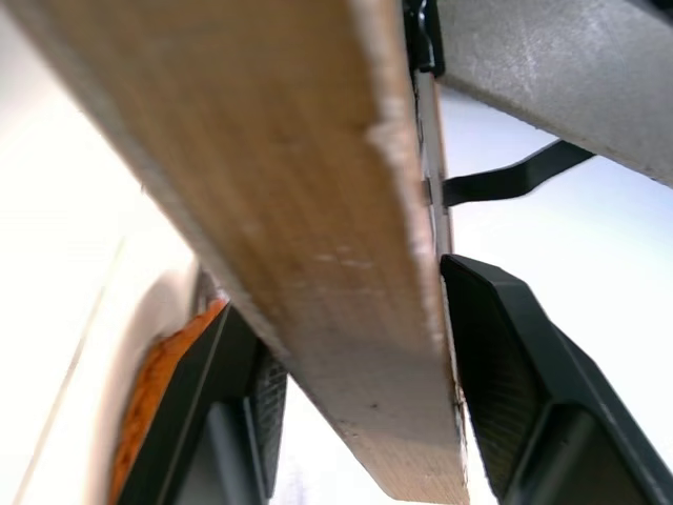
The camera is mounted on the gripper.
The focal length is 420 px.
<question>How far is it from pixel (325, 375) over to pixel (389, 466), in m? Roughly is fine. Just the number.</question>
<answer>0.05</answer>
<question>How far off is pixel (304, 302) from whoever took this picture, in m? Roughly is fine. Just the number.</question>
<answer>0.06</answer>
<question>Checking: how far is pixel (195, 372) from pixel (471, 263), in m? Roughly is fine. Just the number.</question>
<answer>0.05</answer>
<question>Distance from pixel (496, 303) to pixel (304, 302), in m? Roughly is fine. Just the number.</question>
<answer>0.03</answer>
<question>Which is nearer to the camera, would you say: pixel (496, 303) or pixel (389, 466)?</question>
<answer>pixel (496, 303)</answer>
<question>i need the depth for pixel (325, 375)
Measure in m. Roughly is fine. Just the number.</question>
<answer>0.07</answer>
